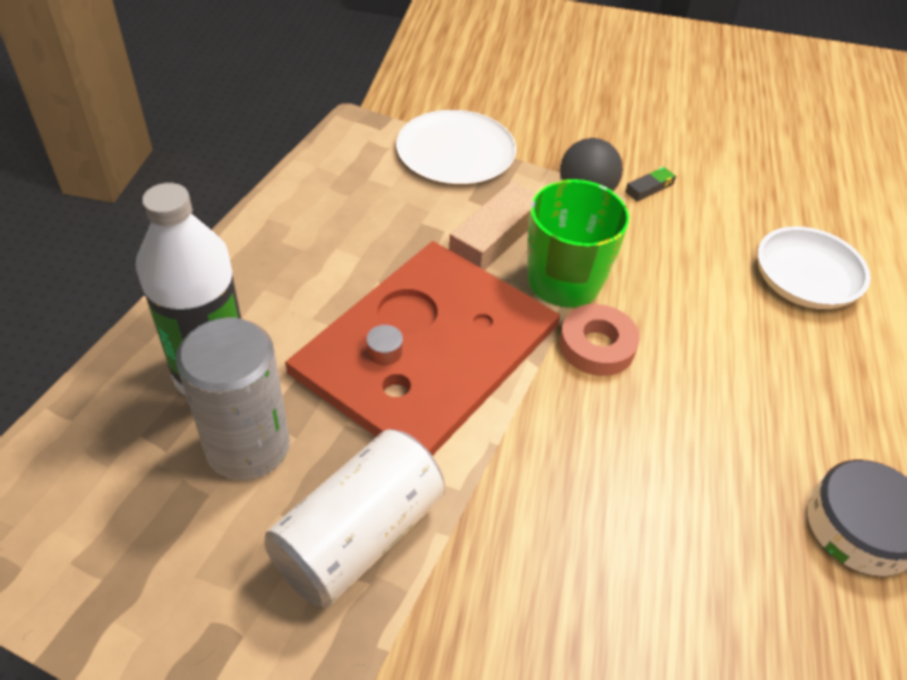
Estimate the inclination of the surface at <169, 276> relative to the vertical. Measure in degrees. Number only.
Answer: 28
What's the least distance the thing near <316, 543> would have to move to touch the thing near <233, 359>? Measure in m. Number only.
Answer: 0.05
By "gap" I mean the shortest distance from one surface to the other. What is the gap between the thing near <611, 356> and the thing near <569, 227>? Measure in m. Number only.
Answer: 0.01
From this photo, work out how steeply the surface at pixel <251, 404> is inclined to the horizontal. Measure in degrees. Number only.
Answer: 90
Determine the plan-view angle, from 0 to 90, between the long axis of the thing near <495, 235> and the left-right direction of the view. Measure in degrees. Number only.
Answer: 53
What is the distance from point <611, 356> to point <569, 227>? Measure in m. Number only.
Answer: 0.15
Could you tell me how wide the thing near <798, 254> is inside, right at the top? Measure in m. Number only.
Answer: 0.10
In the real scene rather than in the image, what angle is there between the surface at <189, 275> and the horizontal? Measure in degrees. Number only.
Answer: 62
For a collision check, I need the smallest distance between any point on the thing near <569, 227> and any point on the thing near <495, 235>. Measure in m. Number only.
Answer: 0.03
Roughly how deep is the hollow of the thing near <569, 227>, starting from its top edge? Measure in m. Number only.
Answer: 0.08
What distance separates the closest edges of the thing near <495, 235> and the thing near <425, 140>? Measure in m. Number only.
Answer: 0.04
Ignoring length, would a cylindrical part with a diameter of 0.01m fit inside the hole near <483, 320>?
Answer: yes
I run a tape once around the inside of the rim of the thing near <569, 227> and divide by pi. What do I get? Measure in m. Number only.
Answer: 0.08
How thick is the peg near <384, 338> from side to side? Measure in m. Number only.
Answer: 0.03
